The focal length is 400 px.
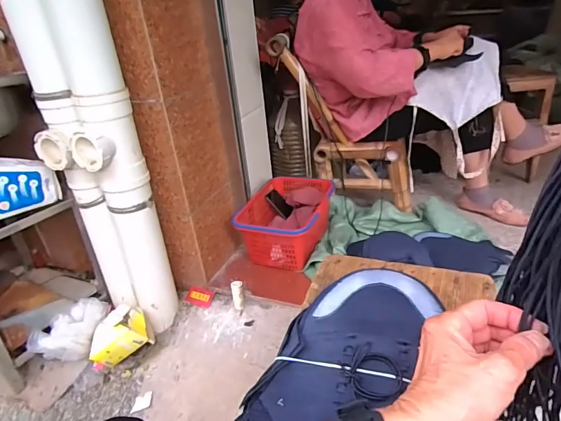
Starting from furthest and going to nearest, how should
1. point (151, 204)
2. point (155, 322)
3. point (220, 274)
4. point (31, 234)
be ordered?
point (31, 234) > point (220, 274) > point (155, 322) > point (151, 204)

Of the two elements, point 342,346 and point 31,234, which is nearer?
point 342,346

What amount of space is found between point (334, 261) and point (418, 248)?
0.56 metres

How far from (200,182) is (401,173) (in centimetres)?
63.4

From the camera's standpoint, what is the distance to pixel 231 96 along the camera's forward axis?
1120mm

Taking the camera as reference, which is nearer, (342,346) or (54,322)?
(342,346)

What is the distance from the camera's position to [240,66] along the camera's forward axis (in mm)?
1141

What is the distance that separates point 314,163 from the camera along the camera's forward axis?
133.4cm

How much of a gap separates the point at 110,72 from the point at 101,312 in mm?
635

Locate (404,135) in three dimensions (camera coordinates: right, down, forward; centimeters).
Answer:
(38.4, -23.3, 123.5)

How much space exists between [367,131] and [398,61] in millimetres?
237

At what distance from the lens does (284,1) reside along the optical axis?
7.278 ft

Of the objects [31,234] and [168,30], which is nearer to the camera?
[168,30]

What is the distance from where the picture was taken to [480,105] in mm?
1173

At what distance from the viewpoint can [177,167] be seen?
100.8cm

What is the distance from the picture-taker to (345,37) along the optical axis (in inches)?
41.45

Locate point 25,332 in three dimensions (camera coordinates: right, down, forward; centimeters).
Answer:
(-63.9, 30.7, 100.1)

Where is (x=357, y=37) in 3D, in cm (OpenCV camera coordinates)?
(20.2, -45.3, 105.4)

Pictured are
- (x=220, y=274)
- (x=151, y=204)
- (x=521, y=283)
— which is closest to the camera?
(x=521, y=283)

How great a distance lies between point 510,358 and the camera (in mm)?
262

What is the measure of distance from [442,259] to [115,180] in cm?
86.0

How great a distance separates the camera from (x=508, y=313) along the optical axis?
30.9 cm

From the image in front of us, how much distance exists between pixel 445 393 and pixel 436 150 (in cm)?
137.1
